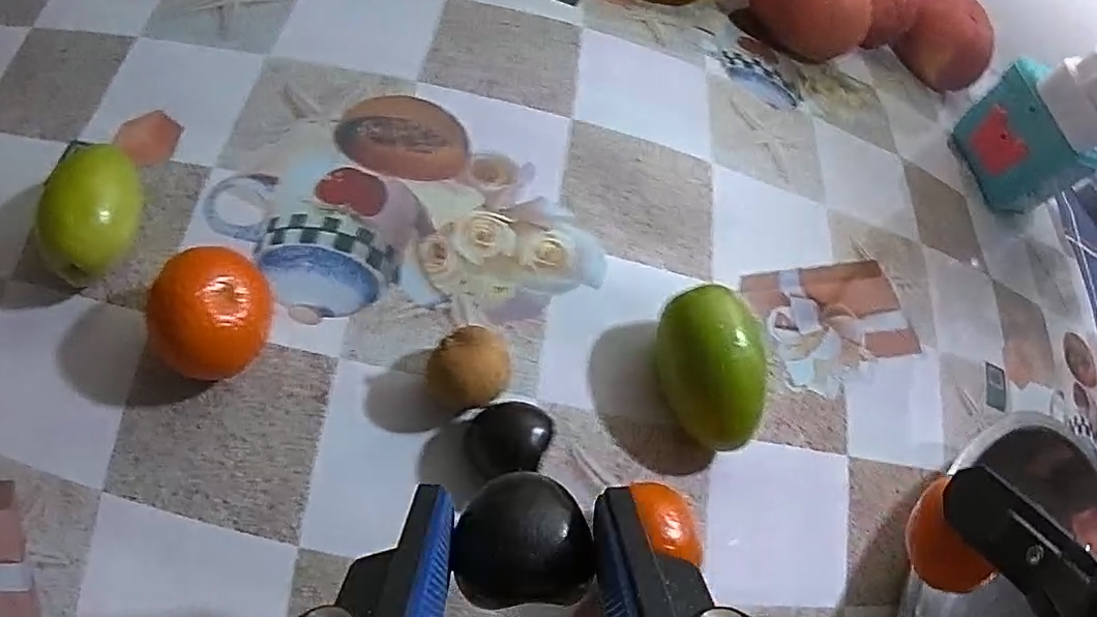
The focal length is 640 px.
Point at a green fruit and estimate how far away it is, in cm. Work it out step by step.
Pixel: (709, 342)
Edges: (695, 287), (730, 448)
Span in the image = sqrt((730 - 695)^2 + (448 - 287)^2) = 165 px
Actual span: about 5.5 cm
Depth = focal length * actual span / span in the image = 640 * 5.5 / 165 = 21.3 cm
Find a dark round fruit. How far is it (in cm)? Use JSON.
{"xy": [525, 534], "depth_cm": 11.1}
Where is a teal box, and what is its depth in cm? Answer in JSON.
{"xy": [1008, 137], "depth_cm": 30.4}
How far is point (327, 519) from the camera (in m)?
0.18
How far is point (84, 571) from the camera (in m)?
0.15
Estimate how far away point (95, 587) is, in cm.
15.3
